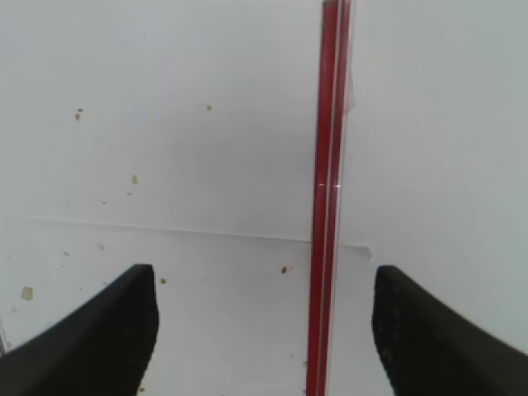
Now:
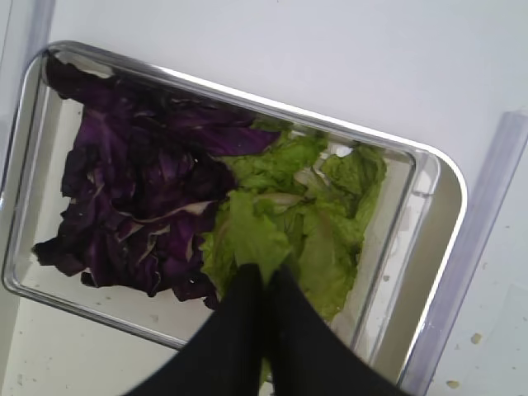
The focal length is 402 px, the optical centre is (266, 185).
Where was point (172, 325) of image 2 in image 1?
out of view
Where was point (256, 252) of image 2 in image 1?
moved
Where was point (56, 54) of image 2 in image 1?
out of view
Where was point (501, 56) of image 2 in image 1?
out of view
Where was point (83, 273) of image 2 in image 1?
out of view
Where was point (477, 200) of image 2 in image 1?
out of view
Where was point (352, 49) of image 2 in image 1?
out of view
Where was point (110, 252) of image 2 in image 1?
out of view
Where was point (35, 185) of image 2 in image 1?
out of view
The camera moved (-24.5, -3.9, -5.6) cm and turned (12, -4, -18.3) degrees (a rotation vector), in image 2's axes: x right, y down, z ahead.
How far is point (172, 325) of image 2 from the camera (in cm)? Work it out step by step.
In image 1: out of view, so can't triangulate
Estimated depth ≈ 26.6 cm
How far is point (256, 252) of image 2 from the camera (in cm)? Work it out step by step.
In image 1: it moved, so can't triangulate
Estimated depth ≈ 11.6 cm
